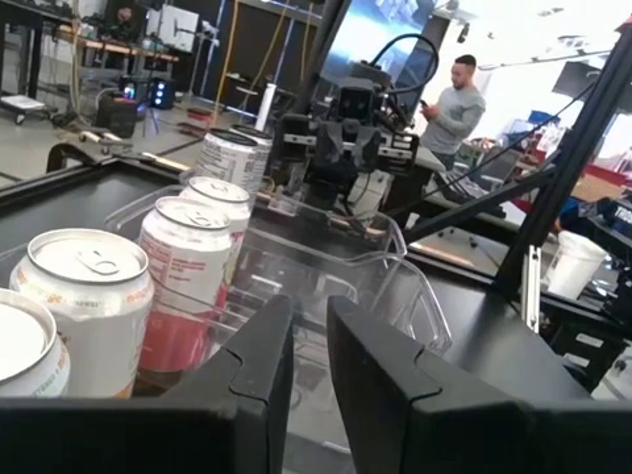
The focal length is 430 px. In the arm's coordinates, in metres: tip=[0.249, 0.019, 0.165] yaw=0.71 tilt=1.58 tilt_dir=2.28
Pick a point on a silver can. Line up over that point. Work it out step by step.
Silver can: at (186, 241)
Going straight down, the gripper lands: below the picture
Gap right in the picture ≈ -0.057 m
Gap up in the picture ≈ 0.178 m
Picture right, in the arm's axes = (cos(yaw), sin(yaw)) = (cos(0.71), sin(0.71)) = (0.758, 0.652)
Picture up, in the arm's axes = (-sin(yaw), cos(yaw)) = (-0.652, 0.758)
Move = gap right × picture right + gap up × picture up = -0.057 × (0.758, 0.652) + 0.178 × (-0.652, 0.758) = (-0.159, 0.098) m
New position = tip + move = (0.249, 0.019) + (-0.159, 0.098) = (0.090, 0.117) m
Distance to move = √((-0.159)² + 0.098²) = 0.187 m
Lined up to begin with (within 0.02 m)? 0.187 ≥ 0.02, so no
